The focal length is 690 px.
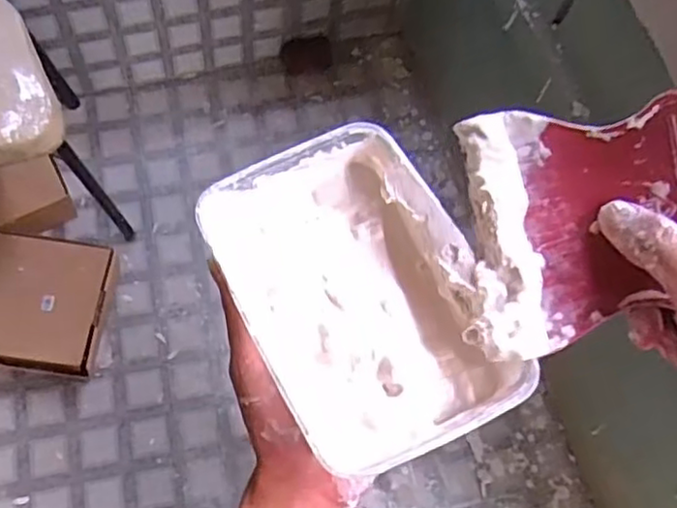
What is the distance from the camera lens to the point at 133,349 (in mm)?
1366

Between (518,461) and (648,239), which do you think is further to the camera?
(518,461)

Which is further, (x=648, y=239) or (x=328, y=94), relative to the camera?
(x=328, y=94)

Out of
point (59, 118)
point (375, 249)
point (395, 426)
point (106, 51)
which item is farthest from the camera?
point (106, 51)

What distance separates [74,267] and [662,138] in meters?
1.230

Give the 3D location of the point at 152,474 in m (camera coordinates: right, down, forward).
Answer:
(-0.363, 0.430, 1.315)

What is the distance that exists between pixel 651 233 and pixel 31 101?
0.971 meters

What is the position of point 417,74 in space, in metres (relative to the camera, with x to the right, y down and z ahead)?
(0.184, -0.418, 1.611)

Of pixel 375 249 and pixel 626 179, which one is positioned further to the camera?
pixel 375 249

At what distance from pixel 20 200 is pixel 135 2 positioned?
458 mm

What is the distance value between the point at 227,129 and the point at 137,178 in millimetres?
236

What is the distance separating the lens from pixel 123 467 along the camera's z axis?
1306 mm

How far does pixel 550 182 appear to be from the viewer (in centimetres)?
33.7

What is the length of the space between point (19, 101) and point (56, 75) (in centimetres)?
43.7

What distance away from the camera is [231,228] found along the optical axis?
358 mm

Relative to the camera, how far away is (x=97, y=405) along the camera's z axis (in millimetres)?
1329

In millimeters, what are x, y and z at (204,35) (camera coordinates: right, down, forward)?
(-295, -482, 1495)

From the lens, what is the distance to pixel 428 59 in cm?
154.9

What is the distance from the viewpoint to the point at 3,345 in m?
1.258

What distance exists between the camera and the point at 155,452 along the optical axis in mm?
1324

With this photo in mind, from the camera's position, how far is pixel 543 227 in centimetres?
33.7

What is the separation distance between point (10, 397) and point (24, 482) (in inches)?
6.43

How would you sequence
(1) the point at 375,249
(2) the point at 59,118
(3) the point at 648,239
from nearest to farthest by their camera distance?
(3) the point at 648,239
(1) the point at 375,249
(2) the point at 59,118
